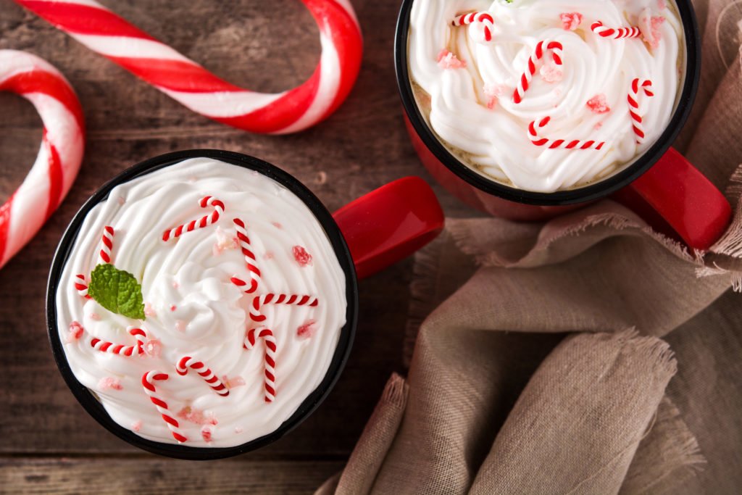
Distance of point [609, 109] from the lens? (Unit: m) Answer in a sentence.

I'd say 0.265 meters.

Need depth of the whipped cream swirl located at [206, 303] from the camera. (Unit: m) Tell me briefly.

0.243 meters, roughly.

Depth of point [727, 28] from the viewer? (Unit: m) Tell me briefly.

Roughly 0.298 meters from the viewpoint.

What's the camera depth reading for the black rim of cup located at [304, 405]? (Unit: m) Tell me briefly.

Around 0.263 meters.

